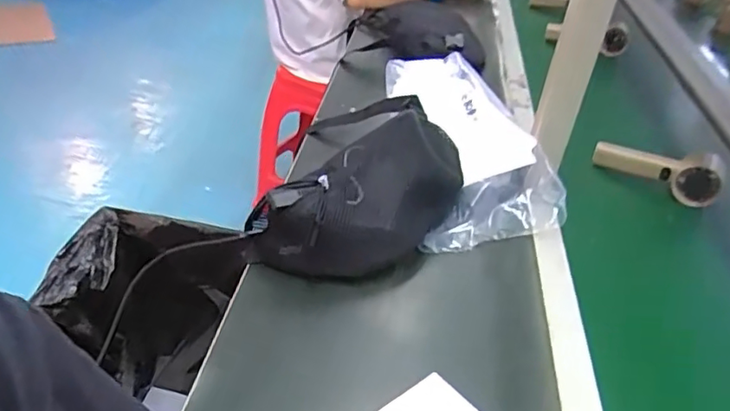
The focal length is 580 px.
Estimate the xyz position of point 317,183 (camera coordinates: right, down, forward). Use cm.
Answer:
(-4.9, -2.3, 60.0)

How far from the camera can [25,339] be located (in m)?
0.219

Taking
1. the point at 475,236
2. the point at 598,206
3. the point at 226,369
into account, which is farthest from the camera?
the point at 598,206

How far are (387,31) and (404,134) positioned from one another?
52.4 centimetres

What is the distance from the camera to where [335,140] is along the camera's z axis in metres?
0.825

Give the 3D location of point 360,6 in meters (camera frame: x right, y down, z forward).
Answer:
(-0.010, -0.459, 1.354)

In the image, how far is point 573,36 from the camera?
2.154 ft

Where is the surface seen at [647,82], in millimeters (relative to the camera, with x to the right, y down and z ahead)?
(573, -249, 1187)

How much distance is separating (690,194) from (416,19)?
0.612m

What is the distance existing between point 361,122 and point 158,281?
1.292 ft

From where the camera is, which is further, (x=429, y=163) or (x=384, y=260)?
(x=429, y=163)

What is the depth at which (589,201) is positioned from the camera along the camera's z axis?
0.824m

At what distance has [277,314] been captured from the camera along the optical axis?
56.7 cm

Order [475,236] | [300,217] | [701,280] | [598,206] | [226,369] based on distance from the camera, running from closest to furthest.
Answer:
[226,369], [300,217], [475,236], [701,280], [598,206]

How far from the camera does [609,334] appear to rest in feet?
2.594

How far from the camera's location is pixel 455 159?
2.226 feet

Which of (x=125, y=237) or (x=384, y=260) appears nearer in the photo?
(x=384, y=260)

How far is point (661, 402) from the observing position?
0.749m

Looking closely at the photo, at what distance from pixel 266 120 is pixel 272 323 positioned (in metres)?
1.243

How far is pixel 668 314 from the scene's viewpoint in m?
0.748

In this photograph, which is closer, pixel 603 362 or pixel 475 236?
pixel 475 236

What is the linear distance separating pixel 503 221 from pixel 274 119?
1171 millimetres

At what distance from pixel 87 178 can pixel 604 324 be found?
180.4 cm
